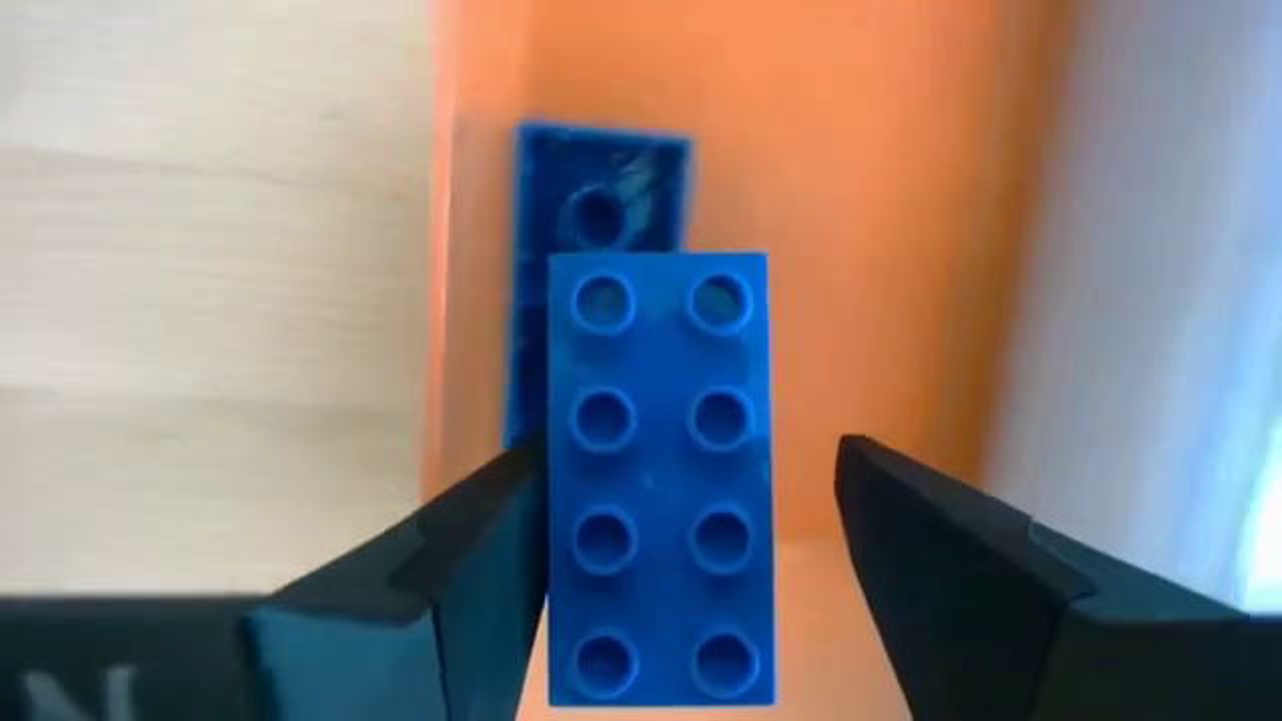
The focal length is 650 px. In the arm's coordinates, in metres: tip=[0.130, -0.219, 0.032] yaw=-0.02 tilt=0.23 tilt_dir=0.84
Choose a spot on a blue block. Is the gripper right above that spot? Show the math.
Blue block: at (660, 477)
Spot straight below the gripper: (700, 469)
Gap right in the image ≈ -0.010 m
Gap up in the image ≈ 0.005 m
Image right, in the arm's axes = (cos(yaw), sin(yaw)) = (cos(-0.02), sin(-0.02)) = (1.000, -0.020)
Image up, in the arm's axes = (-sin(yaw), cos(yaw)) = (0.020, 1.000)
Move = gap right * image right + gap up * image up = -0.010 * (1.000, -0.020) + 0.005 * (0.020, 1.000) = (-0.010, 0.005) m
Target = tip + move = (0.130, -0.219) + (-0.010, 0.005) = (0.120, -0.214) m
Distance to move = sqrt((-0.010)^2 + 0.005^2) = 0.011 m
Lined up (within 0.02 m)? 0.011 < 0.02, so yes
